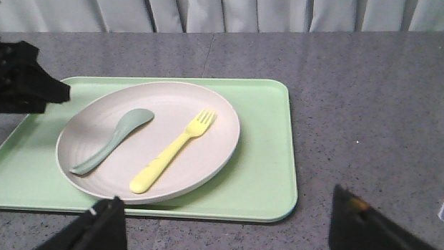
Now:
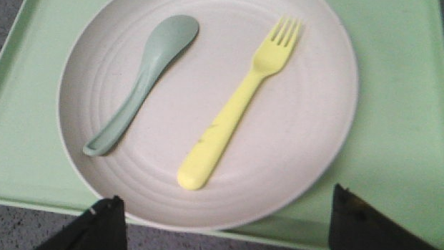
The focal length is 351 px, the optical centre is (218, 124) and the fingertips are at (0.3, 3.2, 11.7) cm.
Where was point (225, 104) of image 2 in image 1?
[165, 149]
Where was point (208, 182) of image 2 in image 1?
[150, 189]
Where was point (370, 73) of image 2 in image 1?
[252, 138]
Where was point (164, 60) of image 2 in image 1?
[129, 128]
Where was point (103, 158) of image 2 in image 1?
[80, 178]
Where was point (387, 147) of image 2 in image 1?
[259, 171]
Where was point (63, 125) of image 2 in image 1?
[59, 155]
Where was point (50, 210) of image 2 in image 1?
[34, 212]
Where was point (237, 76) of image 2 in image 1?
[175, 137]
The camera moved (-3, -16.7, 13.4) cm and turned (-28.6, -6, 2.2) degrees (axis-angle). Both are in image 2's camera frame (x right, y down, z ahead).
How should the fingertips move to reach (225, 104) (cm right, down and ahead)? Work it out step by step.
Match in image 1: (165, 149)
Lens distortion: small
Corrected for the turn = (165, 149) rotated by (28.6, 6, -2.2) degrees = (197, -34)
Parallax in y = -34 − 104 = -138 px
Pixels from centre = -34 − 124 = -158 px
Depth = (focal length × move down − pixels from centre × move ahead) / parallax = (351 × (-16.7) − (-158) × 13.4) / (-138) = (-5861.7 − (-2117.2)) / (-138) = -3744.5 / (-138) = 27.1 cm
Right of the camera = (x − centre x) × depth / focal length = (225 − 218) × 27.1 / 351 = 0.5 cm
Down from the camera = (y − centre y) × depth / focal length = (104 − 124) × 27.1 / 351 = -1.5 cm
From the fingertips = (right, down, depth) − fingertips = (0.5, -1.5, 27.1) − (0.3, 3.2, 11.7) = (0.2, -4.7, 15.4) cm
Between the fingers? no
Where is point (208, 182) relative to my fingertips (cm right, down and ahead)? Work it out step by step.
Match in image 1: (150, 189)
Lens distortion: small
Corrected for the turn = (150, 189) rotated by (28.6, 6, -2.2) degrees = (186, 11)
Parallax in y = 11 − 182 = -171 px
Pixels from centre = 11 − 124 = -113 px
Depth = (focal length × move down − pixels from centre × move ahead) / parallax = (351 × (-16.7) − (-113) × 13.4) / (-171) = (-5861.7 − (-1514.2)) / (-171) = -4347.5 / (-171) = 25.4 cm
Right of the camera = (x − centre x) × depth / focal length = (208 − 218) × 25.4 / 351 = -0.7 cm
Down from the camera = (y − centre y) × depth / focal length = (182 − 124) × 25.4 / 351 = 4.2 cm
From the fingertips = (right, down, depth) − fingertips = (-0.7, 4.2, 25.4) − (0.3, 3.2, 11.7) = (-1.0, 1.0, 13.7) cm
Between the fingers? no
